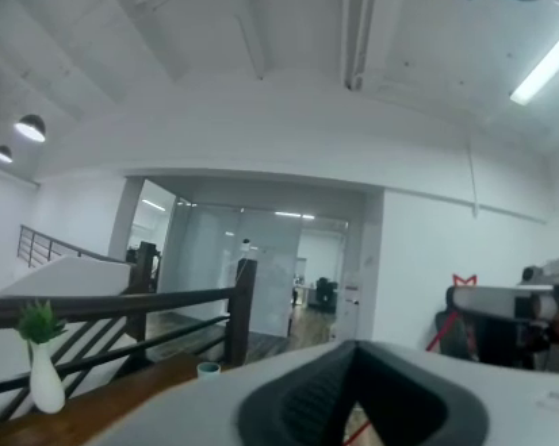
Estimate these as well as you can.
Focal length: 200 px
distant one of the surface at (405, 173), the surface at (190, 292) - The surface at (405, 173).
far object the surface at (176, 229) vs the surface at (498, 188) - The surface at (176, 229).
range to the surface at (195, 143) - 2.55 meters.
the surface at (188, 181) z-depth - 4.34 meters.
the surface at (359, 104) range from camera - 2.18 meters.
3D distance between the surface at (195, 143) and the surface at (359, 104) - 2.04 meters.
